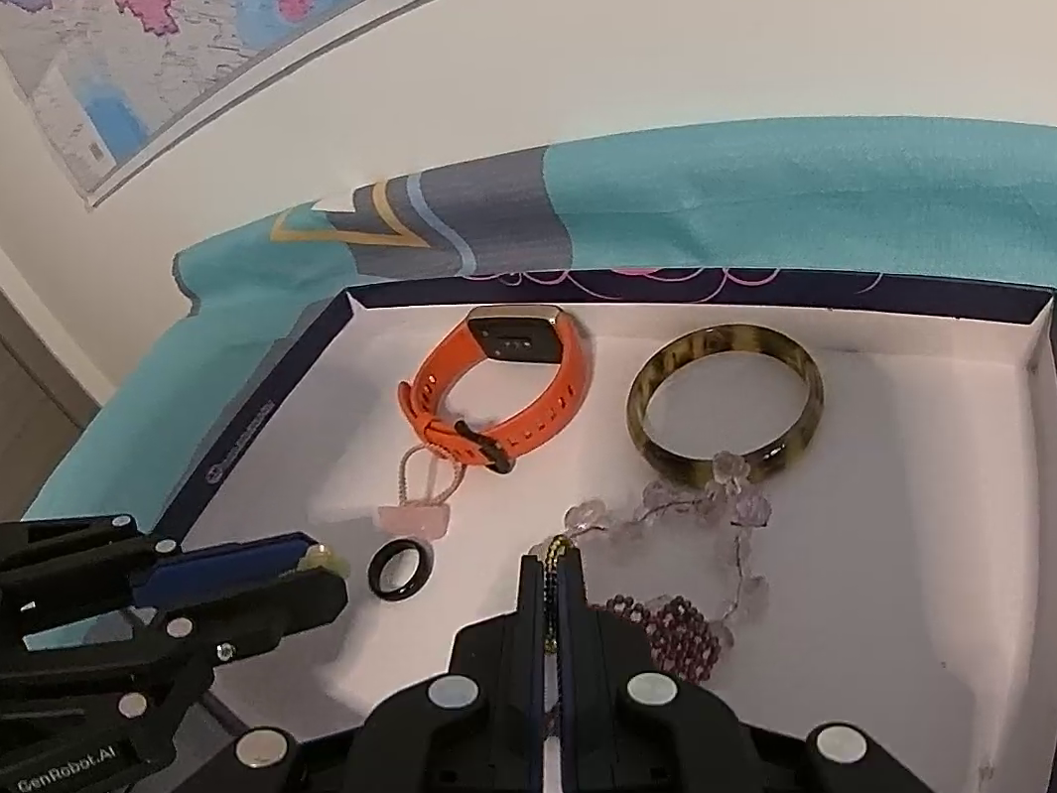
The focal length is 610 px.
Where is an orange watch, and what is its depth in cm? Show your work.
Position in the image: (509, 333)
Opposite edges: (438, 450), (569, 315)
Apparent span = √((569 − 438)² + (450 − 315)²) = 188 px
Real span ≈ 6.5 cm
Depth = focal length × real span / apparent span = 610 × 6.5 / 188 = 21.1 cm
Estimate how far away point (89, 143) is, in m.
0.453
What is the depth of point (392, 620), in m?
0.180
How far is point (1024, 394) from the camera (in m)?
0.142
